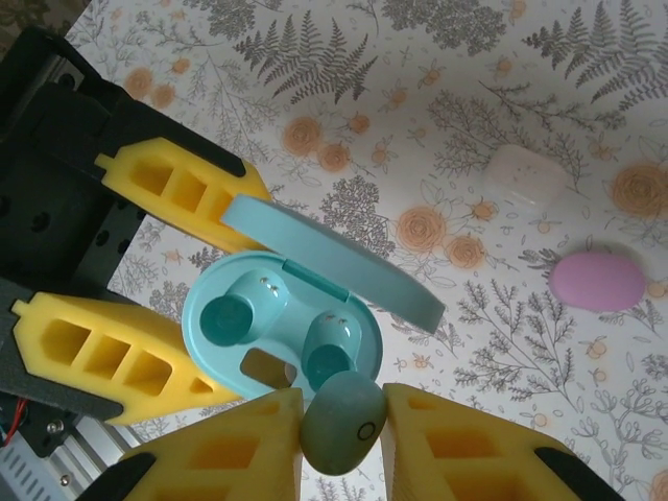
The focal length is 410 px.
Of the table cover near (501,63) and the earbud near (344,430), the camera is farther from the table cover.
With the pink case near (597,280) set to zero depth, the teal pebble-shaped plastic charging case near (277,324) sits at -6.8 in.
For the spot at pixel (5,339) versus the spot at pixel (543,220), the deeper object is the spot at pixel (543,220).
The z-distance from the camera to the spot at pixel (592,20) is 13.7 in.
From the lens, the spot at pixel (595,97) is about 13.2 in away.
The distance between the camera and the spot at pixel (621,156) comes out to 12.7 in.
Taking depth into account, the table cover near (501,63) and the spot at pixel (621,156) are 5.0 in apart.
